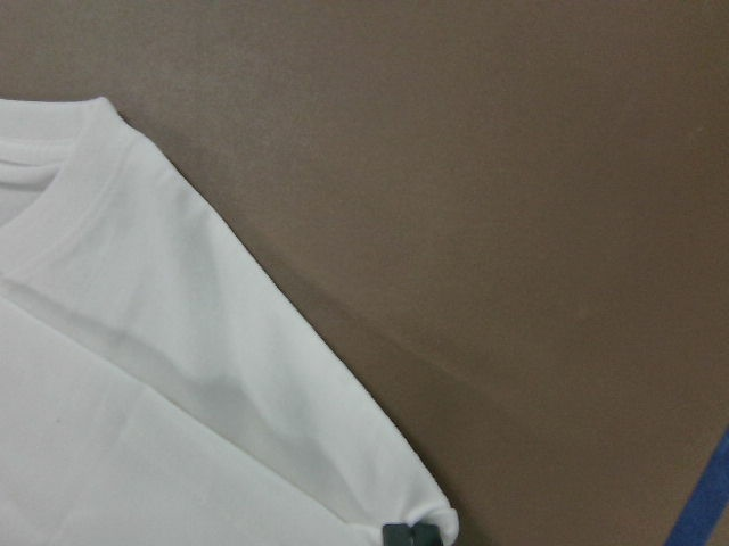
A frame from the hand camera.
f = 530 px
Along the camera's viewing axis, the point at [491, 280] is seven inches out.
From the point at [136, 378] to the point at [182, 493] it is two inches.
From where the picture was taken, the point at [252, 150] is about eight inches away.
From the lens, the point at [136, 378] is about eight inches away.
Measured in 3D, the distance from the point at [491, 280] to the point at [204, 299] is four inches.
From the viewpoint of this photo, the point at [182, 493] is eight inches away.
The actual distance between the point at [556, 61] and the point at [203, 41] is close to six inches.
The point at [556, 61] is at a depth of eight inches.
